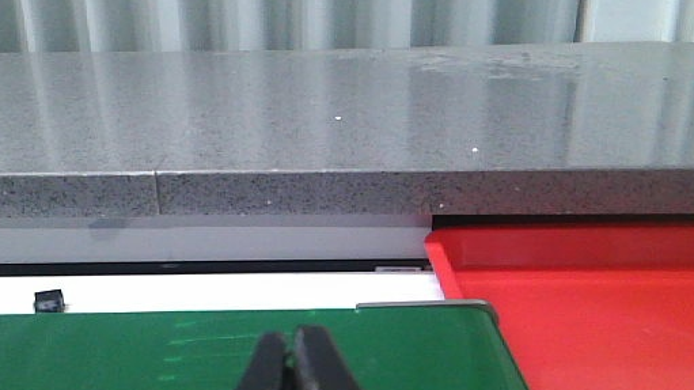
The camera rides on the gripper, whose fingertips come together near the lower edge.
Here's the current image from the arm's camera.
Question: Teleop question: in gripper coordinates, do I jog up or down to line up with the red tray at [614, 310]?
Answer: down

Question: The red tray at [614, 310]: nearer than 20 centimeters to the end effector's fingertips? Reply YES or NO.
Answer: NO

